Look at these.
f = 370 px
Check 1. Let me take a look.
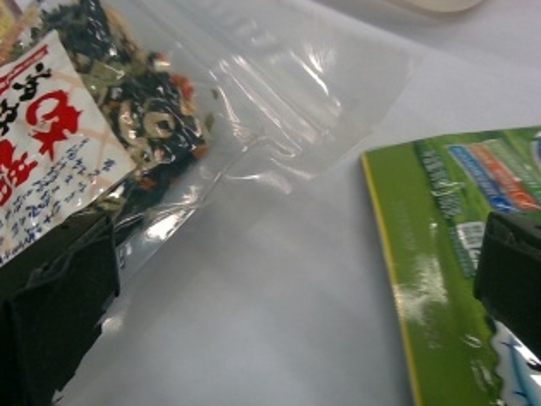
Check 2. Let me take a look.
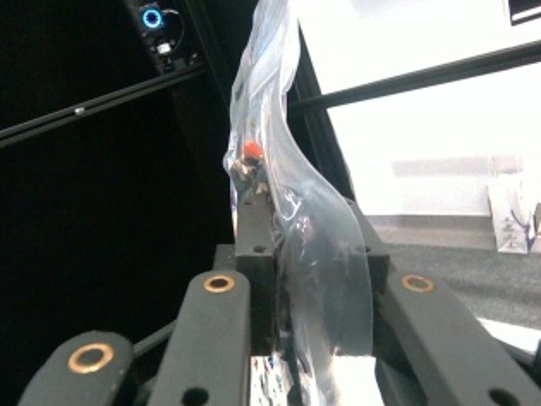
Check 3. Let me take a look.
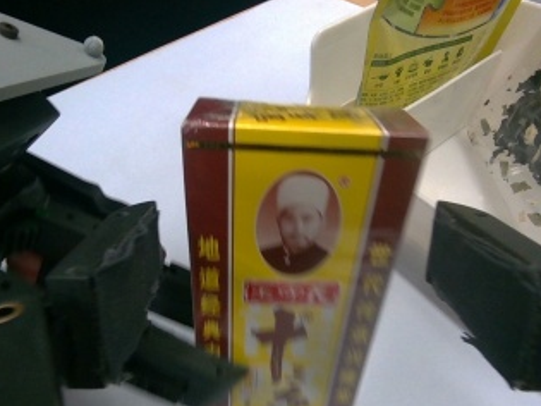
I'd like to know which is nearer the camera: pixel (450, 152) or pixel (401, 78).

pixel (401, 78)

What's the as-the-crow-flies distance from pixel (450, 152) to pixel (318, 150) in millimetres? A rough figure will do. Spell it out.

two hundred twenty-two millimetres

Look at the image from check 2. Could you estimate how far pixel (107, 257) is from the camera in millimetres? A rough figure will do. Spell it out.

one thousand two hundred seven millimetres

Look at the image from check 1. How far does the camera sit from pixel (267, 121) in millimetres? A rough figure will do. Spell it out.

one hundred eighty-six millimetres

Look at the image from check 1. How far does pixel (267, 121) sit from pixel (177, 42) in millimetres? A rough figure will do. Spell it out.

ninety-two millimetres

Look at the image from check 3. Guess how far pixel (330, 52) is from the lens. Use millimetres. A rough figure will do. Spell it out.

two hundred forty-one millimetres

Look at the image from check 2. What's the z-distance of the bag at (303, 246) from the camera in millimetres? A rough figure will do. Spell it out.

eighty-four millimetres

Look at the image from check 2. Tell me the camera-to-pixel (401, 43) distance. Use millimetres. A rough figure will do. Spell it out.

one thousand two hundred ninety-six millimetres

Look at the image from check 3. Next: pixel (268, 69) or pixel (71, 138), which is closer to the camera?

pixel (71, 138)

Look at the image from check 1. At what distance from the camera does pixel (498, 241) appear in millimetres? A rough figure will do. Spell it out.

eighty-one millimetres

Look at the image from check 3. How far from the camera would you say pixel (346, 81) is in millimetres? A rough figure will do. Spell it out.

two hundred sixty-four millimetres

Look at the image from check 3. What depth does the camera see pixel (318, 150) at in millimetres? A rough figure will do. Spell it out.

ninety-three millimetres

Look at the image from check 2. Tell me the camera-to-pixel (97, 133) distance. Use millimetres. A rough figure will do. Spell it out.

one thousand one hundred fifty-five millimetres

